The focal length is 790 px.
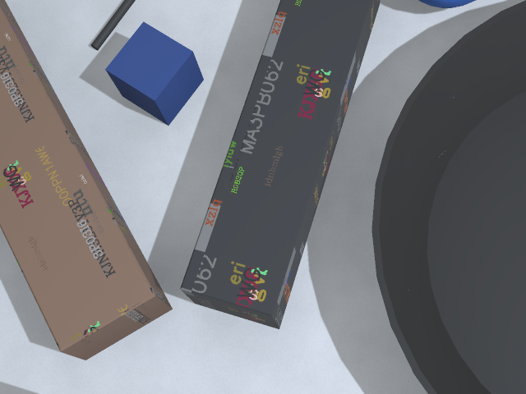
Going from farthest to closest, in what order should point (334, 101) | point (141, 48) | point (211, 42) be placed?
point (211, 42) > point (141, 48) > point (334, 101)

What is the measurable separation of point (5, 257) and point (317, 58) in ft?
0.604

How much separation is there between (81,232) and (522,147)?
213 millimetres

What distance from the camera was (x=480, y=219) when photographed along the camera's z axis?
1.230 ft

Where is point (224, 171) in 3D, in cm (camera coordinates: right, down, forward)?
(-1.7, -1.2, 35.9)

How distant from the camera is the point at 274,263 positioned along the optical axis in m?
0.344

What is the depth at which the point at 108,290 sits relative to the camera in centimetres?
34.9

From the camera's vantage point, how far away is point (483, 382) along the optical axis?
0.352 metres

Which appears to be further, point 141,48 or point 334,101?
point 141,48

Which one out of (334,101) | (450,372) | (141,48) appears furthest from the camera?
(141,48)

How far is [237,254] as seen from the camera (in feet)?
1.136

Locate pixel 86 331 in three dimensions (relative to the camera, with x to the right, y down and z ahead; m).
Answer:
(-0.077, 0.059, 0.344)

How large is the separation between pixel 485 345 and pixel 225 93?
0.179 m

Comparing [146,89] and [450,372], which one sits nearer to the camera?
[450,372]

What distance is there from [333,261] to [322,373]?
0.174 feet

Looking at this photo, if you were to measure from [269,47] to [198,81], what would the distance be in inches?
2.09

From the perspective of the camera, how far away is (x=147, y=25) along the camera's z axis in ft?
1.292

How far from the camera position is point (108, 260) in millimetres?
353

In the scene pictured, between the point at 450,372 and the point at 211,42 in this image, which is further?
the point at 211,42

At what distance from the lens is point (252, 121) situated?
14.36 inches

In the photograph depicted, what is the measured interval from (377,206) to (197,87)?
12.8 centimetres

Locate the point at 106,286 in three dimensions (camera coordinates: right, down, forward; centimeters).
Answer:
(-6.9, 3.9, 35.0)

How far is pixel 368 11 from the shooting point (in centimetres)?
37.9
